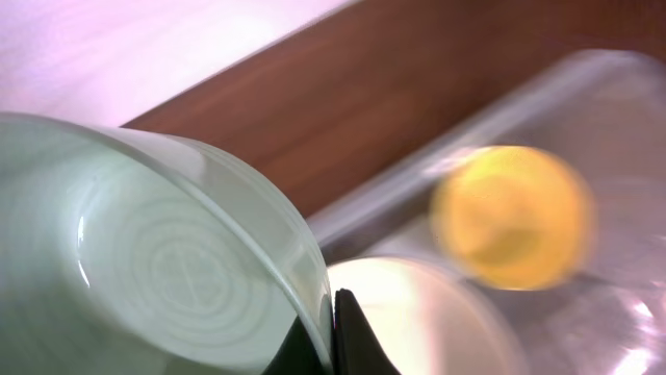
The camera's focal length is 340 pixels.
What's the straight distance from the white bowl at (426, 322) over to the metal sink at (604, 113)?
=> 11.3 in.
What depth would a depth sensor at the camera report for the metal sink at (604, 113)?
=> 13.8 in.
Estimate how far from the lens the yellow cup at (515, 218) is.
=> 12.3 in.
